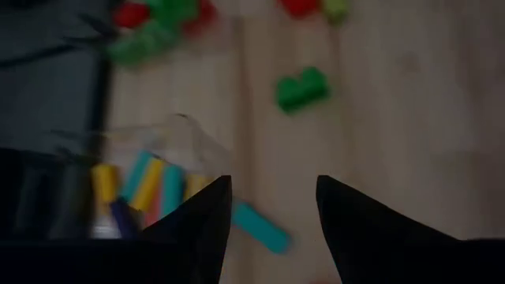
**To keep the red block near (132, 13) in view, which half of the photo should you cover, the right or left?**
right

**If I drag the chunky green block near (305, 90) straight away from the yellow block near (140, 203), which way does it move in the image, left or right?**
right

**Tearing strips off a print of this image starting at its top, which of the blue block near (248, 220) or the chunky green block near (305, 90) is torn away first?**
the chunky green block

**Would it be false to say the yellow block near (140, 203) is to the right of the chunky green block near (305, 90) from the camera's view?**
yes

**Someone named the side of the blue block near (248, 220) that the red block near (132, 13) is on and got it right. Which side did they name, right or left?**
left

